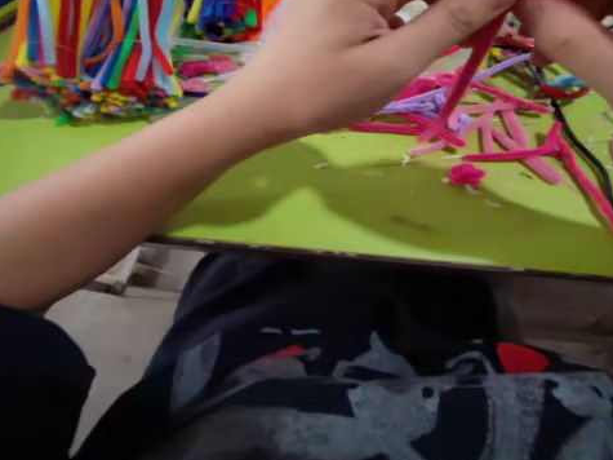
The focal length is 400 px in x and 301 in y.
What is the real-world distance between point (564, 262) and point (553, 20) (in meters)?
0.192

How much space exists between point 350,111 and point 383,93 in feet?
0.051

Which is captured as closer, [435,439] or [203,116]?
[203,116]

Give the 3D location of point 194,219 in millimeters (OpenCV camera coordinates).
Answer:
(-70, -10, 264)

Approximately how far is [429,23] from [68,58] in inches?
10.61

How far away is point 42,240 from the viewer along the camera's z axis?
191 mm

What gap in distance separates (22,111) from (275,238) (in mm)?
246

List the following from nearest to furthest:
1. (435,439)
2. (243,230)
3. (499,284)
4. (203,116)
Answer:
(203,116)
(435,439)
(243,230)
(499,284)

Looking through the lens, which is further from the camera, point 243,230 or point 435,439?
point 243,230

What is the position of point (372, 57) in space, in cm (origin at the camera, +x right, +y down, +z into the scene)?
(2.2, -7.8, 12.6)

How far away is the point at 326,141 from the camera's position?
291mm

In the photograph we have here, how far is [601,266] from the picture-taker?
246 millimetres

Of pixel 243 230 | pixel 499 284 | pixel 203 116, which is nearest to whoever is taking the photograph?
pixel 203 116

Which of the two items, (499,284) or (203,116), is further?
(499,284)

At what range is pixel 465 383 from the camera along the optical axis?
224 mm

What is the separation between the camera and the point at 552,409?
0.709 feet

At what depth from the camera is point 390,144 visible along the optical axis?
0.946 feet

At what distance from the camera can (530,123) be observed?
0.292 metres

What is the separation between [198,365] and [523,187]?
0.926 ft

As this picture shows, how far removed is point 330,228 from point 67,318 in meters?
0.927

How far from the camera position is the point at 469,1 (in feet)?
0.390

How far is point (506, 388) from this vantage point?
0.222 meters

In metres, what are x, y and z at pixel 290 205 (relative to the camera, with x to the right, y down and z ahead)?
(-0.010, -0.022, 0.266)
